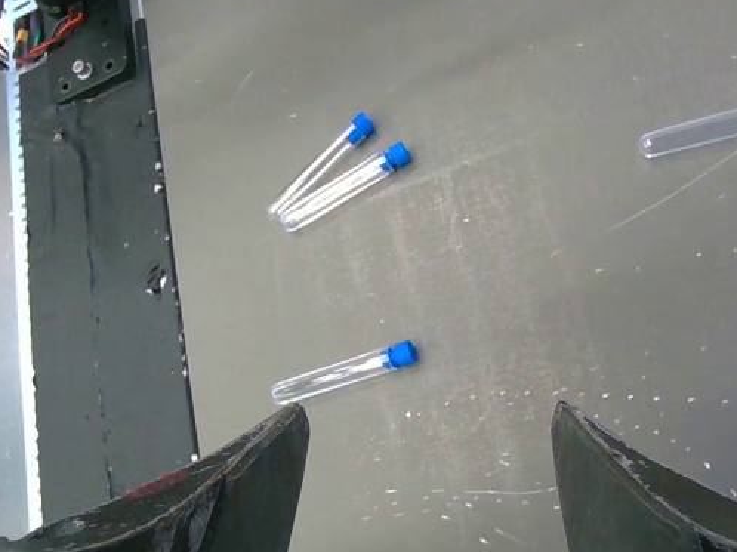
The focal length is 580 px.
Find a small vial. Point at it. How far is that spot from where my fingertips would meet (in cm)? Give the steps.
Where the fingertips would meet: pixel (429, 424), depth ≈ 14.9 cm
Small vial: pixel (379, 166), depth ≈ 33.8 cm
Forward = object depth − fingertip depth = 33.8 − 14.9 = 18.9 cm
Right of the fingertips ≈ -3.4 cm
Down from the fingertips ≈ -12.5 cm
Total distance = √(forward² + right² + down²) = √(18.9² + (-3.4)² + (-12.5)²) = 22.9 cm
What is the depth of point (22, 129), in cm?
43.4
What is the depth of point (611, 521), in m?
0.100
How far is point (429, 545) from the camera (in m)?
0.294
